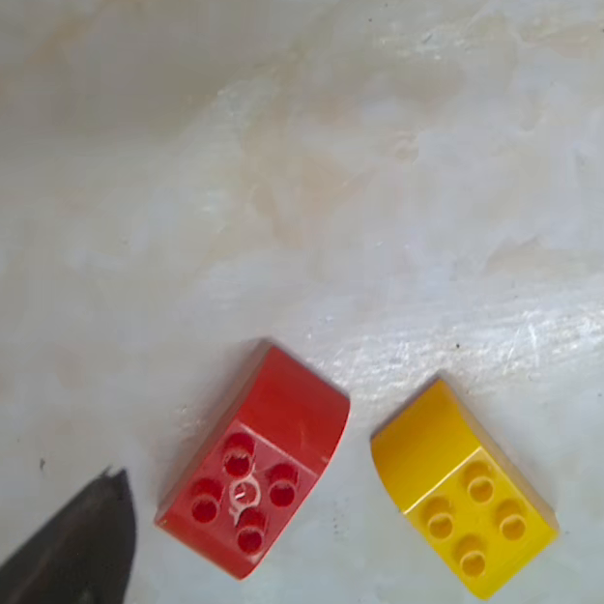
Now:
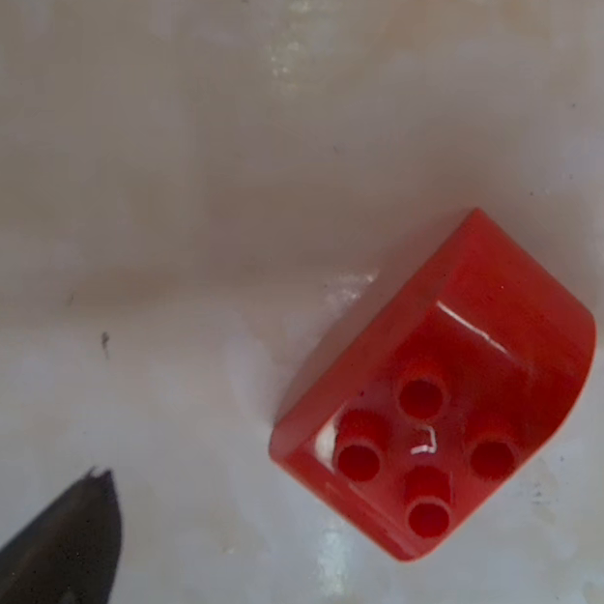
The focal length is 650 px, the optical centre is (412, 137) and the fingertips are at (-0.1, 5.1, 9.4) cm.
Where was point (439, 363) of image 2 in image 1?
[249, 441]
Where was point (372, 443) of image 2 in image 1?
[211, 496]
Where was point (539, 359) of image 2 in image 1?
[308, 431]
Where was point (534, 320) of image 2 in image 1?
[307, 408]
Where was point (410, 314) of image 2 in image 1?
[235, 413]
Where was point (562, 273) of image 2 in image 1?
[328, 376]
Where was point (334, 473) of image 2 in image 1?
[191, 521]
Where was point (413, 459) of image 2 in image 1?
[237, 503]
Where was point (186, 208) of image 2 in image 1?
[94, 370]
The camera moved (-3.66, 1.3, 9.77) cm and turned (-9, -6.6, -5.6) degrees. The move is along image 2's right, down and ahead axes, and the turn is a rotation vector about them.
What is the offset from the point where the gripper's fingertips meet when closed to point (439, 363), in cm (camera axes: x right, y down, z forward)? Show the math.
Match in image 1: (249, 441)
Lens distortion: small
With the camera's turn undone = (249, 441) rotated by (9, 6.6, 5.6) degrees = (312, 307)
Shift in x = 312 - 439 = -127 px
Pixels from centre = 312 - 412 = -100 px
Depth = (focal length · move right - pixels from centre · move ahead) / shift = (650 · (-3.66) - (-100) · 9.77) / (-127) = (-2379 - (-977)) / (-127) = -1402 / (-127) = 11.0 cm
Right of the camera ≈ 0.5 cm
Down from the camera ≈ 3.6 cm
Offset = (right, down, depth) - fingertips = (0.5, 3.6, 11.0) - (-0.1, 5.1, 9.4) = (0.6, -1.5, 1.6) cm
Between the fingers? no
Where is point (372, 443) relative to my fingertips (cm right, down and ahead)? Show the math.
Match in image 1: (211, 496)
Lens distortion: small
With the camera's turn undone = (211, 496) rotated by (9, 6.6, 5.6) degrees = (275, 349)
Shift in x = 275 - 372 = -97 px
Pixels from centre = 275 - 412 = -137 px
Depth = (focal length · move right - pixels from centre · move ahead) / shift = (650 · (-3.66) - (-137) · 9.77) / (-97) = (-2379 - (-1338.49)) / (-97) = -1040.51 / (-97) = 10.7 cm
Right of the camera ≈ -0.7 cm
Down from the camera ≈ 4.7 cm
Offset = (right, down, depth) - fingertips = (-0.7, 4.7, 10.7) - (-0.1, 5.1, 9.4) = (-0.6, -0.4, 1.3) cm
Between the fingers? maybe
